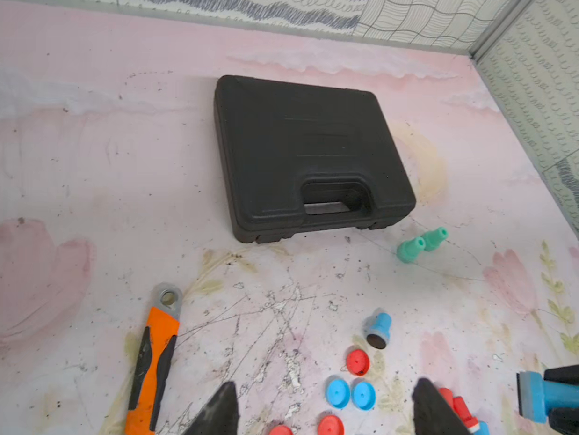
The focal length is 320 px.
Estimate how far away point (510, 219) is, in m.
0.579
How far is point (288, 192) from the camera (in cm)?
33.8
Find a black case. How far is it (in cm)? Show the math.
Pixel: (306, 143)
Opposite edges: (306, 85), (324, 229)
Size in the image = √((324 − 306)² + (229 − 85)²) = 145 px
True size ≈ 18.2 cm
Distance from the camera = focal length × true size ÷ size in the image = 320 × 18.2 ÷ 145 = 40.2 cm
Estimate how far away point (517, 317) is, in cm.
48.4
